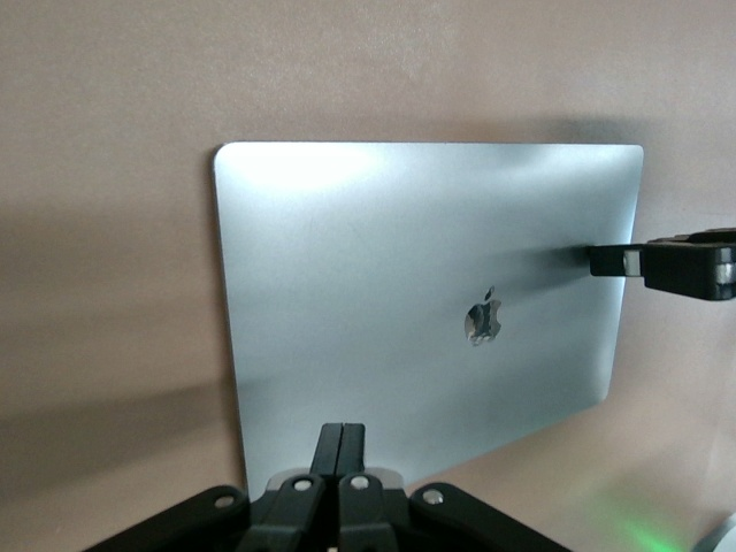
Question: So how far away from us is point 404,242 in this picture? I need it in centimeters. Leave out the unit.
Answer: 24.2

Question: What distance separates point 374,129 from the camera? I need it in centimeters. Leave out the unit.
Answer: 22.5

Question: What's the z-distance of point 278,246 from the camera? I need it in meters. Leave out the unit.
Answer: 0.209

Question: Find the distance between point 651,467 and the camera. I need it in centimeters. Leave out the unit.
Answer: 47.9

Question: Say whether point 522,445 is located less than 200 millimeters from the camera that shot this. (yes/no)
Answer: No.

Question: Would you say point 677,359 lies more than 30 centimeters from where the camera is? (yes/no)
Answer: Yes.

